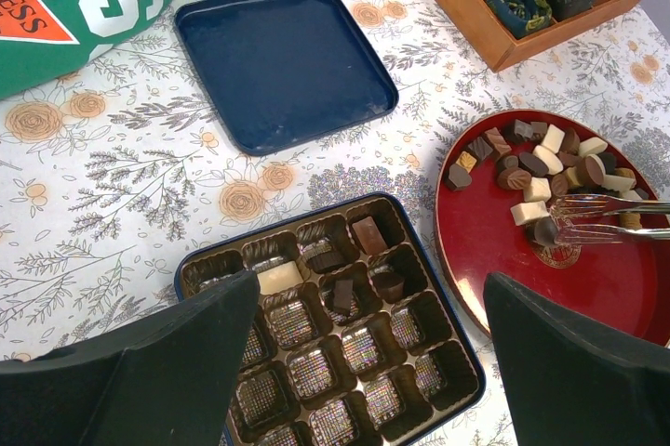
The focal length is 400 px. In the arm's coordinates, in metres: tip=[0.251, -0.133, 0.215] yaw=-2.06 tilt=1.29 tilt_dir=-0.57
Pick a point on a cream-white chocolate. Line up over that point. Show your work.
Cream-white chocolate: pixel (527, 211)
Spot straight below the gripper: (313, 338)
Error right in the picture ≈ 0.219 m
Error up in the picture ≈ 0.142 m
Picture right, in the arm's axes = (cos(yaw), sin(yaw)) = (cos(-2.06), sin(-2.06)) = (-0.470, -0.883)
Picture up, in the arm's axes = (-sin(yaw), cos(yaw)) = (0.883, -0.470)
Move = error right · picture right + error up · picture up = 0.219 · (-0.470, -0.883) + 0.142 · (0.883, -0.470) = (0.022, -0.260) m
New position = tip + move = (0.251, -0.133) + (0.022, -0.260) = (0.273, -0.393) m
Length of the move = √(0.022² + (-0.260)²) = 0.261 m
Already lined up (within 0.02 m)? 0.261 ≥ 0.02, so no
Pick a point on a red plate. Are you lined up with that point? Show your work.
Red plate: pixel (614, 282)
Spot straight below the gripper: (313, 338)
Error right in the picture ≈ 0.332 m
Error up in the picture ≈ 0.076 m
Picture right, in the arm's axes = (cos(yaw), sin(yaw)) = (cos(-2.06), sin(-2.06)) = (-0.470, -0.883)
Picture up, in the arm's axes = (-sin(yaw), cos(yaw)) = (0.883, -0.470)
Move = error right · picture right + error up · picture up = 0.332 · (-0.470, -0.883) + 0.076 · (0.883, -0.470) = (-0.089, -0.329) m
New position = tip + move = (0.251, -0.133) + (-0.089, -0.329) = (0.162, -0.462) m
Length of the move = √((-0.089)² + (-0.329)²) = 0.341 m
Lined up (within 0.02 m)? 0.341 ≥ 0.02, so no
